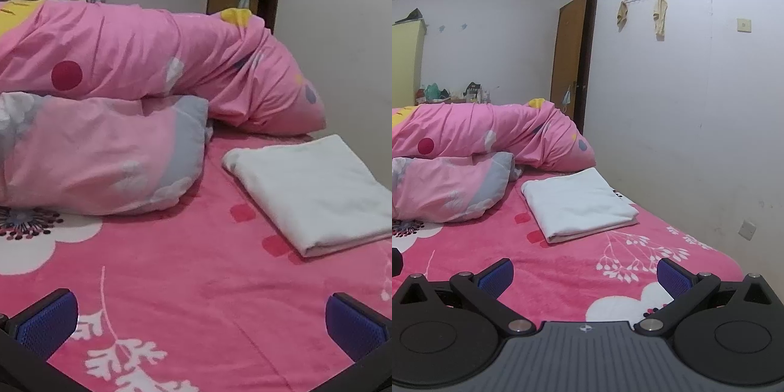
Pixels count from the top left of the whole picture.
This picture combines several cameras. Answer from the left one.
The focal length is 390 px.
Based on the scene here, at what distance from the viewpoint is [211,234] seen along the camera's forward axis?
52.5 cm

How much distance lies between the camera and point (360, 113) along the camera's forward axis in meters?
1.550

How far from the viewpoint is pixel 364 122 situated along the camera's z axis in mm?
1533

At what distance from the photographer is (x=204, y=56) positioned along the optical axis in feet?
2.318

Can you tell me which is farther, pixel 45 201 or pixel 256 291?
pixel 45 201

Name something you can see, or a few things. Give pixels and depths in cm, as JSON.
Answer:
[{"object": "bed", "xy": [178, 277], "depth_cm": 43.8}, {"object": "rumpled pink duvet", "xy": [36, 111], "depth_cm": 46.4}]

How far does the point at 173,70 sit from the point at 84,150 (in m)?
0.252

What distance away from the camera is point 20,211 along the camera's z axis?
52.1 cm

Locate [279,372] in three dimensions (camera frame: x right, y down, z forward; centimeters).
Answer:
(7.7, 16.2, 32.4)

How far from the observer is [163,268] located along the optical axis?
17.67 inches

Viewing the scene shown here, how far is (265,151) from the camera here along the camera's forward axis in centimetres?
68.8

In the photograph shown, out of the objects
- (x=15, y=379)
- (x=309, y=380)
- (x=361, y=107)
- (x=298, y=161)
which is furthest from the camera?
(x=361, y=107)

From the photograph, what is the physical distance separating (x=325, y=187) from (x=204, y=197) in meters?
0.193

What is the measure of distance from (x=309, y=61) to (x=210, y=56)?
4.165 ft

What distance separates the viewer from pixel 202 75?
731 mm

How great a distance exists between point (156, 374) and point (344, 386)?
28.7 centimetres

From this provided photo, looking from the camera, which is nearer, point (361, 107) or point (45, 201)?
point (45, 201)

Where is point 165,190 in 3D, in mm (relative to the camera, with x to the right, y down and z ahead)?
(-43, -7, 535)
